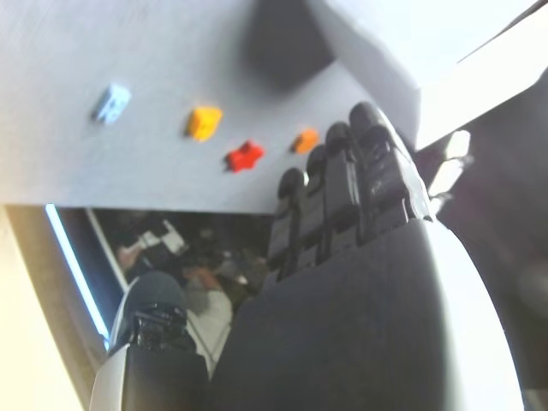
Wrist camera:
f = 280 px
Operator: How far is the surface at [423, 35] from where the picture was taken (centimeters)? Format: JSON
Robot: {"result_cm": 17.4}
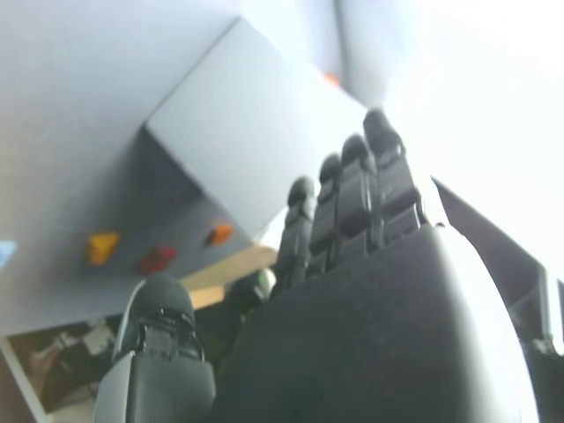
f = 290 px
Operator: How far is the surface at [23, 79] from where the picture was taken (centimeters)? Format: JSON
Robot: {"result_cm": 19.4}
